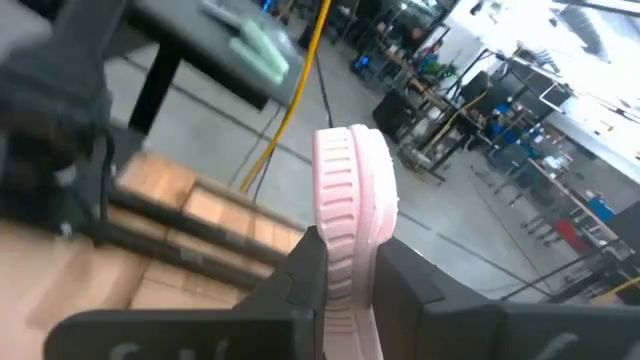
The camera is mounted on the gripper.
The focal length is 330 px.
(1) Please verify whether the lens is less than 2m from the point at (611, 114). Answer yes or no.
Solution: No.
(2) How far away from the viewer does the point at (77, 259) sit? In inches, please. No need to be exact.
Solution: 13in.
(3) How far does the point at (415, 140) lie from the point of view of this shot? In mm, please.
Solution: 4749mm.
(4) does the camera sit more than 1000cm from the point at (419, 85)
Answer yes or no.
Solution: No.
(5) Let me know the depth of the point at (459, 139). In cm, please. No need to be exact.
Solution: 442cm.
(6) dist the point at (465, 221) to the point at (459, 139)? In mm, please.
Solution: 1127mm.
